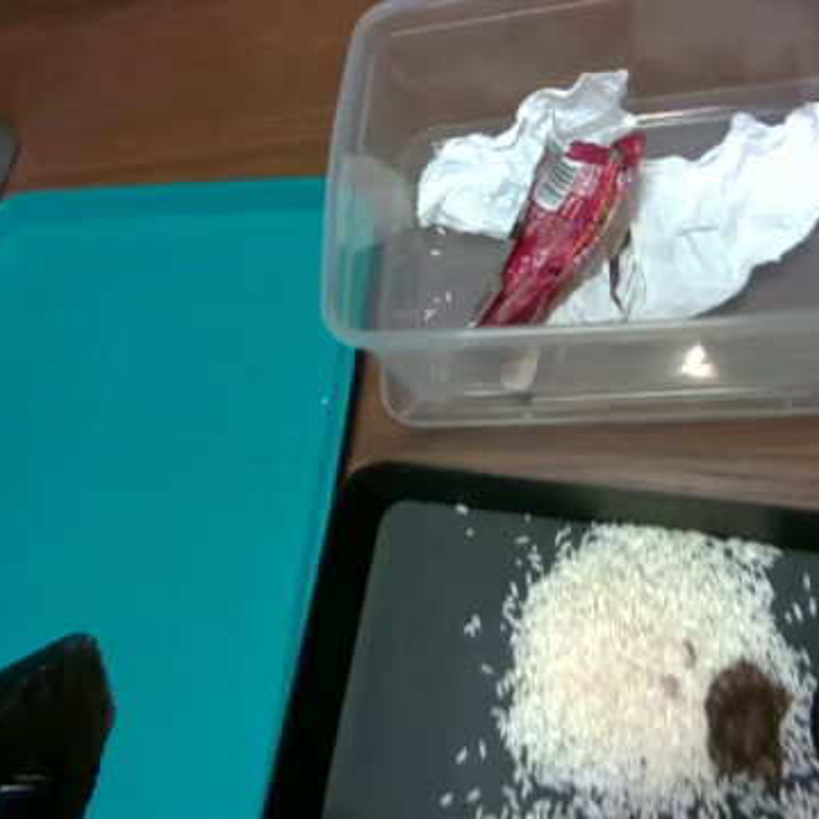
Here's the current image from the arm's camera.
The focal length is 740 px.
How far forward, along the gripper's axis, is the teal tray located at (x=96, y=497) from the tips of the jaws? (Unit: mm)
About 288 mm
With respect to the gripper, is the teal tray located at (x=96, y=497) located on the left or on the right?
Left
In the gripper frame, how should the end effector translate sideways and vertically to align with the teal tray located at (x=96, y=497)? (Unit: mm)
Left: 208 mm; down: 150 mm
